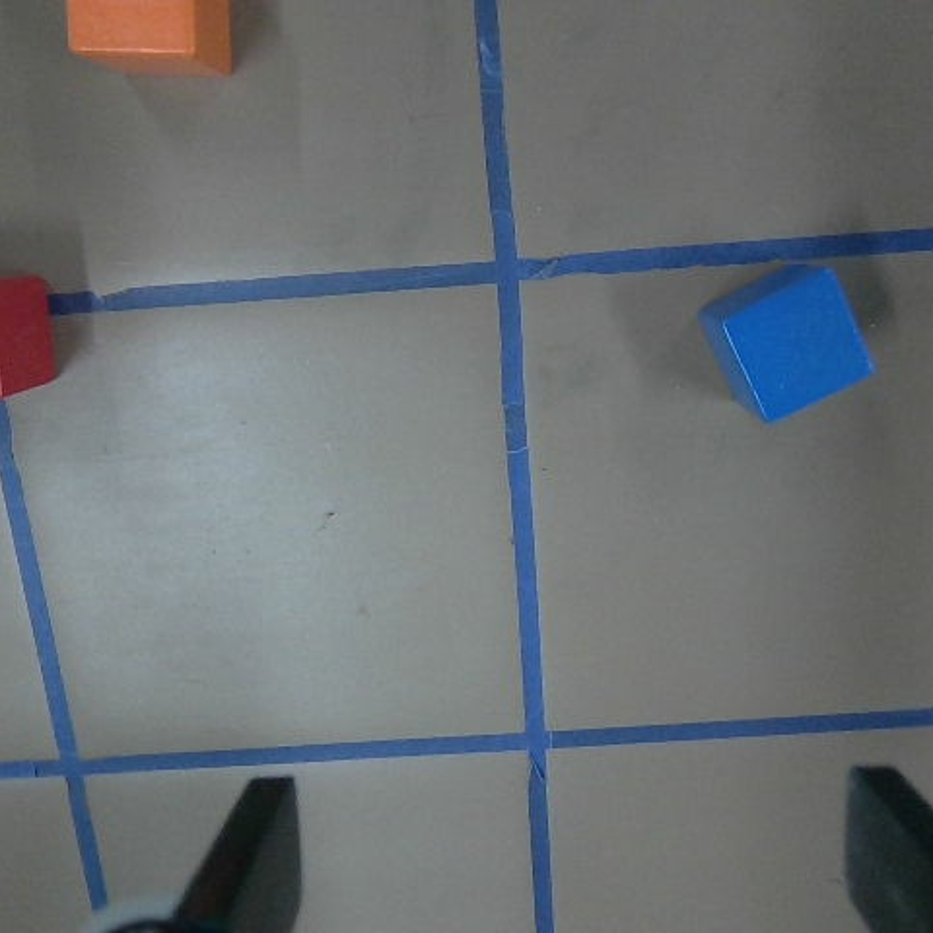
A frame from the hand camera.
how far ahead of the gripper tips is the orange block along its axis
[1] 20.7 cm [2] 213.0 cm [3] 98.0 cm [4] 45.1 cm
1
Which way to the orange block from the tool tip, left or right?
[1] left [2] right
1
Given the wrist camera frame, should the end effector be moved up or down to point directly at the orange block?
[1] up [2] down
1
